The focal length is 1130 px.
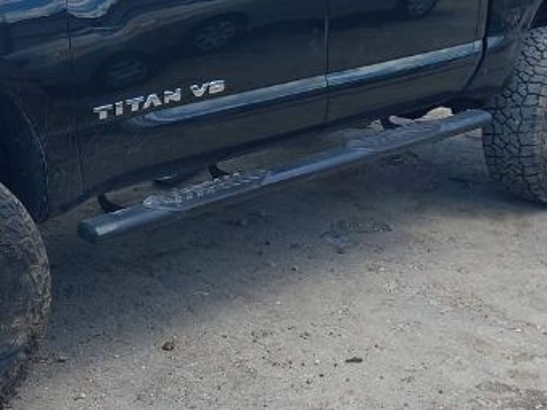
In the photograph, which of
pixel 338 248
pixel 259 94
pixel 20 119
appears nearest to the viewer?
pixel 20 119

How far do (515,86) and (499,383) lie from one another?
6.35 feet

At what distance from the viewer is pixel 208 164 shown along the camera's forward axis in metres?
4.27

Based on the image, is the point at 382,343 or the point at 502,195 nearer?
the point at 382,343

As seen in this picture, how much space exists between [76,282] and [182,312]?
0.56m

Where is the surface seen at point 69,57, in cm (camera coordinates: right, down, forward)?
(-64, -47, 355)

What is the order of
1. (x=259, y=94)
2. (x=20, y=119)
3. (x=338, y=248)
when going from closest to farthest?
1. (x=20, y=119)
2. (x=259, y=94)
3. (x=338, y=248)

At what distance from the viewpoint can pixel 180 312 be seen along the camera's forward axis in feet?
14.9

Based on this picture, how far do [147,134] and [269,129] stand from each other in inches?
25.0

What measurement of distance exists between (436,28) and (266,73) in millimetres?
1048

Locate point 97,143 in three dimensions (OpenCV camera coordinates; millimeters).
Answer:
(-583, -200, 3742)

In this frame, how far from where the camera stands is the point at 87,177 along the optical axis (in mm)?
3794

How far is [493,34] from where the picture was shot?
527 cm

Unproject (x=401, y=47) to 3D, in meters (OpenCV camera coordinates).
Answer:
(0.53, -0.66, 4.80)

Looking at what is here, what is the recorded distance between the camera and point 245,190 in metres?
4.24

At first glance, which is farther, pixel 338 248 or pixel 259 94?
pixel 338 248

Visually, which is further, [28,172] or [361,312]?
[361,312]

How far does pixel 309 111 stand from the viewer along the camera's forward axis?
4492 mm

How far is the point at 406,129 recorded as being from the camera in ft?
16.9

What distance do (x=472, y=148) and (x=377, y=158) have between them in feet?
7.49

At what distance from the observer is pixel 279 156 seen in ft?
20.7

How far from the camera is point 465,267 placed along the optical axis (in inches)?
201

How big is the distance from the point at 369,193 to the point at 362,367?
6.82 feet
